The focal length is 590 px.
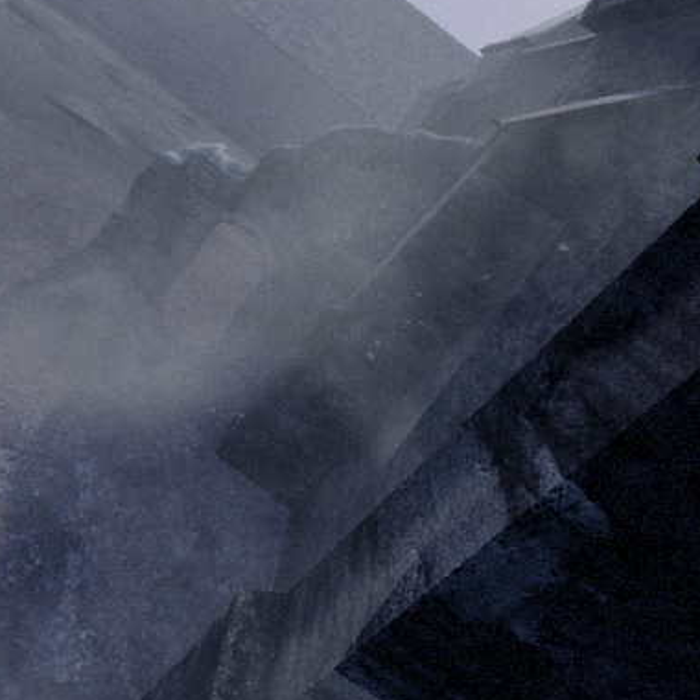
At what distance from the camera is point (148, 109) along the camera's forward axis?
15.6 m

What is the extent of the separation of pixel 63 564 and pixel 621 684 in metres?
4.24

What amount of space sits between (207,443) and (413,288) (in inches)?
122

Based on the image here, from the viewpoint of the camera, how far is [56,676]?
4.22 m

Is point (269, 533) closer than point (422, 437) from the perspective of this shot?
No

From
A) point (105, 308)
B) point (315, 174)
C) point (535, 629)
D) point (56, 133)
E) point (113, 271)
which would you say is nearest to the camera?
point (535, 629)

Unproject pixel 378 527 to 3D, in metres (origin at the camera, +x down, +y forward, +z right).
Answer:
(0.67, 2.46, 0.09)

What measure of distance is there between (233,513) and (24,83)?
10372 mm

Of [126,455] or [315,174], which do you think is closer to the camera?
[126,455]

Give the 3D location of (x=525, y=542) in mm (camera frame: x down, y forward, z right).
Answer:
(522, 1826, 476)

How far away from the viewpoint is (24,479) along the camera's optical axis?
504cm

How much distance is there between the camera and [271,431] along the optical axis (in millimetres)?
6860

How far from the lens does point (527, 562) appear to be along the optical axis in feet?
6.09

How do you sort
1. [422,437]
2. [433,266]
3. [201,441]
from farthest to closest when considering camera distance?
[201,441] → [433,266] → [422,437]

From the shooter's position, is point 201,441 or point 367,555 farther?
point 201,441

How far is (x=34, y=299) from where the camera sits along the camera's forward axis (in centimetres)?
671

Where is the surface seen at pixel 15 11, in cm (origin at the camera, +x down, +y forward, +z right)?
(-944, 1434, -935)

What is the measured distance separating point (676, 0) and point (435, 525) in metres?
6.84

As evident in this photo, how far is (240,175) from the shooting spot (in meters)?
9.16

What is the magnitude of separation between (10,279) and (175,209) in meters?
3.33

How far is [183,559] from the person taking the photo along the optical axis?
5.69 meters

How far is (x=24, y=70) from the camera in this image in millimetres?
11688

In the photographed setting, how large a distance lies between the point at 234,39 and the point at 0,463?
30.0 m
